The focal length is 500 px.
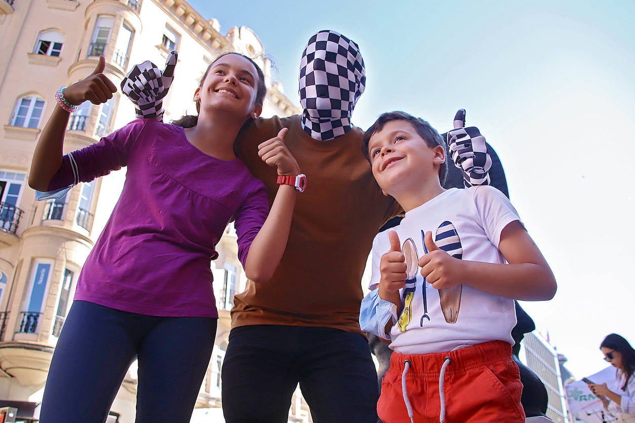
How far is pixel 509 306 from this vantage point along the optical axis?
142cm

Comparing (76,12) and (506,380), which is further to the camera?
(76,12)

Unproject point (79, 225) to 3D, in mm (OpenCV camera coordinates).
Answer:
(-6206, 364, 13324)

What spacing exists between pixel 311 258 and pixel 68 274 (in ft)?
41.2

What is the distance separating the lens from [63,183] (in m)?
1.83

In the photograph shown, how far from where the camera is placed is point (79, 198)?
1349cm

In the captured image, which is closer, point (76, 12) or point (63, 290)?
point (63, 290)

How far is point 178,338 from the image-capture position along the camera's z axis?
5.06 feet

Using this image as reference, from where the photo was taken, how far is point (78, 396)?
53.4 inches

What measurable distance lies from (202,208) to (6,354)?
40.8 feet

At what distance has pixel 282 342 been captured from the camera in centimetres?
180

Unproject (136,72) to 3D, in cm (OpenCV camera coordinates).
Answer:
(-71, -54, 198)

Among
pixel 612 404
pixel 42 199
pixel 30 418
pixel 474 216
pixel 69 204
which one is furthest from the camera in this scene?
pixel 69 204

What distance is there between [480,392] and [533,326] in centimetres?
122

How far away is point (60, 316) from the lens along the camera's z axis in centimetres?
1233

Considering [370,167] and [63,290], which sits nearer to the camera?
[370,167]

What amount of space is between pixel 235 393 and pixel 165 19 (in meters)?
19.2

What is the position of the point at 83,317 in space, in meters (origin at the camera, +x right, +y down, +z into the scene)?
(-0.68, 0.31, 1.49)

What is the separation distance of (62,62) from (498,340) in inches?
681

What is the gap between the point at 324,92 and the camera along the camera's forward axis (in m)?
2.00

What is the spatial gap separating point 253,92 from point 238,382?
1175 mm

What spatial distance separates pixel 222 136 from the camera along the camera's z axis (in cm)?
207

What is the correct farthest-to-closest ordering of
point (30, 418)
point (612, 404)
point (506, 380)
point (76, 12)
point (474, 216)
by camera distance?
1. point (76, 12)
2. point (30, 418)
3. point (612, 404)
4. point (474, 216)
5. point (506, 380)
